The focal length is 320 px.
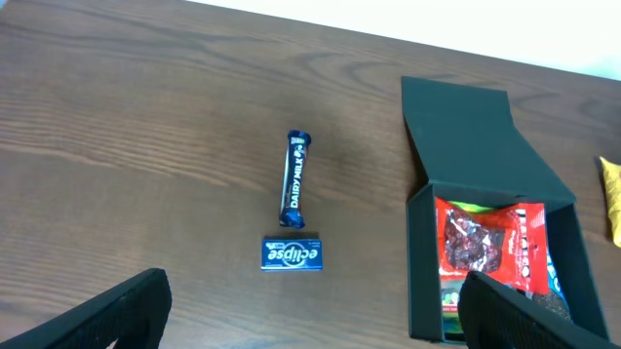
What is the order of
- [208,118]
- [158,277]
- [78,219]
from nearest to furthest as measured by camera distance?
[158,277] < [78,219] < [208,118]

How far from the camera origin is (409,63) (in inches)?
22.90

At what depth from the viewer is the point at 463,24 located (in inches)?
22.50

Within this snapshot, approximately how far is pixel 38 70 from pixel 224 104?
0.980 feet

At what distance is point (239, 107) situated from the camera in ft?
1.66

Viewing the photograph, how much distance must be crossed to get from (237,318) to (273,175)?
0.19 m

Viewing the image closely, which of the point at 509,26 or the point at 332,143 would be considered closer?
the point at 332,143

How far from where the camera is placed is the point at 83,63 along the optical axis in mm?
512

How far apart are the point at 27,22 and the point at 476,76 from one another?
31.20 inches

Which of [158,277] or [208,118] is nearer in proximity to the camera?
[158,277]

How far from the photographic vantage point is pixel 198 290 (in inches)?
15.51

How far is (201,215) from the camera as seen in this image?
17.00 inches

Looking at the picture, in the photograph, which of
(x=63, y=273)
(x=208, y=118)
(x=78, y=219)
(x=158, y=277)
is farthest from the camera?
(x=208, y=118)

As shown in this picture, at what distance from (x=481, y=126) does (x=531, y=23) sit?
21.3 cm

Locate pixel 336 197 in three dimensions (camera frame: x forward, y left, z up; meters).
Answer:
(0.462, -0.038, -0.033)

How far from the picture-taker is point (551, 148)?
53.7 centimetres

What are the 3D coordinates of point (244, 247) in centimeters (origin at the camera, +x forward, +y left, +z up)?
(42.1, 8.8, -9.6)

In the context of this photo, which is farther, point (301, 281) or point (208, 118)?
point (208, 118)

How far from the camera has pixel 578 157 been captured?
535mm

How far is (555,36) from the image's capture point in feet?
1.86

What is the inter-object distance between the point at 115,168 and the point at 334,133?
1.067 feet

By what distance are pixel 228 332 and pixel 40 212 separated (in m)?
0.29

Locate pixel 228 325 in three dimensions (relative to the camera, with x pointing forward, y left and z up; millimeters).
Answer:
(382, 99, -183)
